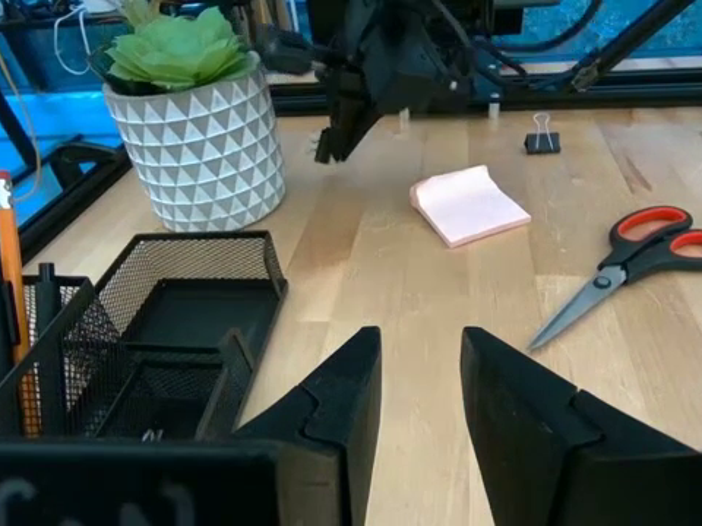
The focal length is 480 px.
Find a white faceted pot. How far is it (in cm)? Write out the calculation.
Location: (193, 124)
Opposite edges: (133, 164), (277, 132)
Span in the image = √((277 − 133)² + (164 − 132)²) = 148 px
True span ≈ 12.0 cm
Distance = focal length × true span / span in the image = 480 × 12.0 / 148 = 38.9 cm
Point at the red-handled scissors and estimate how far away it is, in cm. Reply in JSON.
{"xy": [642, 262], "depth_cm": 32.8}
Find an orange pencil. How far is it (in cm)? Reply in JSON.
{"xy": [2, 219], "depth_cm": 21.7}
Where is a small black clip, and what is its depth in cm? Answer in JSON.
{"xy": [541, 142], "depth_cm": 48.2}
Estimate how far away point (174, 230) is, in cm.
42.1
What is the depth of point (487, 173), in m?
0.42
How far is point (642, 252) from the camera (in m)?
0.34
